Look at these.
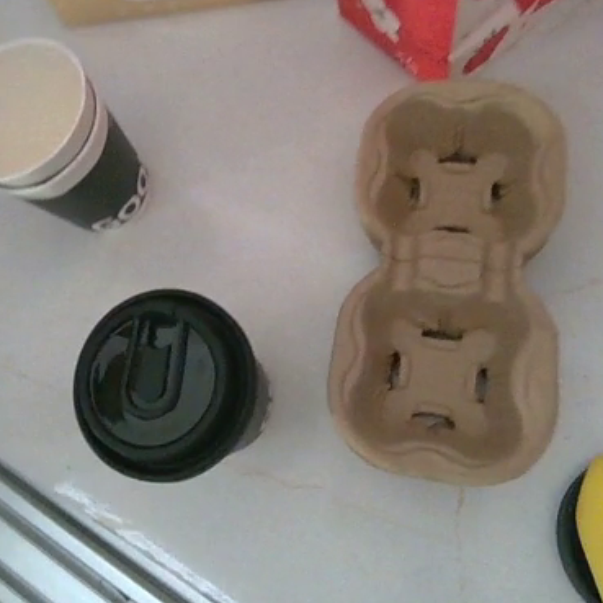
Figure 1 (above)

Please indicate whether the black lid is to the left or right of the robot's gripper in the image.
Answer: left
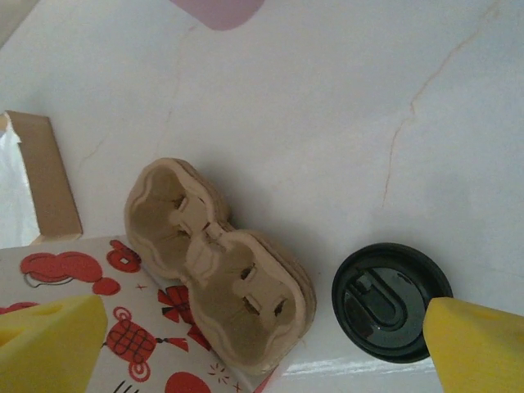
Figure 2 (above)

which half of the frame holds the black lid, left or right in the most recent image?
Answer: right
